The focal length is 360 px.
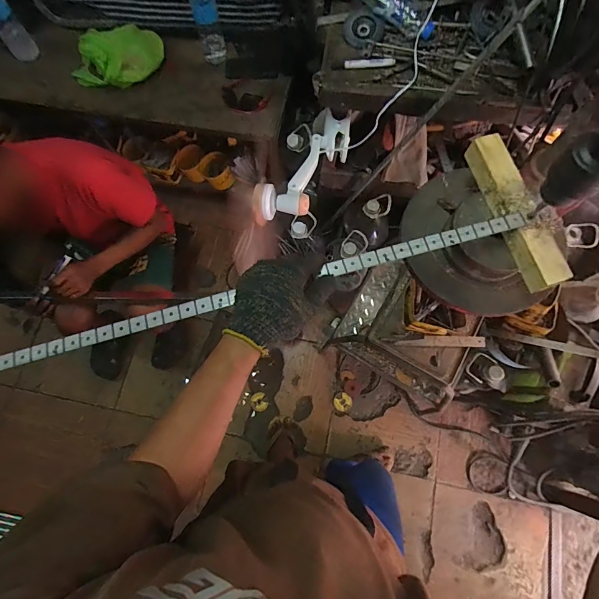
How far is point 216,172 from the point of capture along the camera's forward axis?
1.391 meters

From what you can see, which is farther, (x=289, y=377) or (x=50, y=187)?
(x=289, y=377)

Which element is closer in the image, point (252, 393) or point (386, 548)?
point (386, 548)

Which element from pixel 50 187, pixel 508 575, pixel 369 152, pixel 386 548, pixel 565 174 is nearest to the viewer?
pixel 565 174

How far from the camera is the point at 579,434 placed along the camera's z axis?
1.095 m

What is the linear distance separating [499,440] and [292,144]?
1.254 m

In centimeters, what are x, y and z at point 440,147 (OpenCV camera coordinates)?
(40.2, -43.5, 104.1)

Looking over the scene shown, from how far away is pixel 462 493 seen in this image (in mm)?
1244

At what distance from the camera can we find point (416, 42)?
0.762 meters

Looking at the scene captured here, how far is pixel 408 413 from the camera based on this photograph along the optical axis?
1330 millimetres

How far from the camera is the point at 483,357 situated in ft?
3.408

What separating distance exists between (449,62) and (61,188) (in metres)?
0.930

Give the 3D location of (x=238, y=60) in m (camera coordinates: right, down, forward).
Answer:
(-0.204, -0.794, 1.202)

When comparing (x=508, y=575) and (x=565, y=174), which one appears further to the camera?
(x=508, y=575)

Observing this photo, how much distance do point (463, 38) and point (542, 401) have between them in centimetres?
93.9

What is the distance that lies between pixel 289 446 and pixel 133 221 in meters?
0.892

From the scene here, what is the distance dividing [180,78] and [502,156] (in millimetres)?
1090

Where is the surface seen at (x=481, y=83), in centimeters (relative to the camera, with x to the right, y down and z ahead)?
(41.2, -49.1, 82.8)

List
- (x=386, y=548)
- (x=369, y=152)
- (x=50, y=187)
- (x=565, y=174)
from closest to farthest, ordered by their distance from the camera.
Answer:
1. (x=565, y=174)
2. (x=386, y=548)
3. (x=50, y=187)
4. (x=369, y=152)

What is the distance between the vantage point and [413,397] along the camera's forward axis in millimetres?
1337

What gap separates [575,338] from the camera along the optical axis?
100.1 cm

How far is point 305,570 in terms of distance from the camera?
284mm

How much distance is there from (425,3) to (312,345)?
1.046 meters
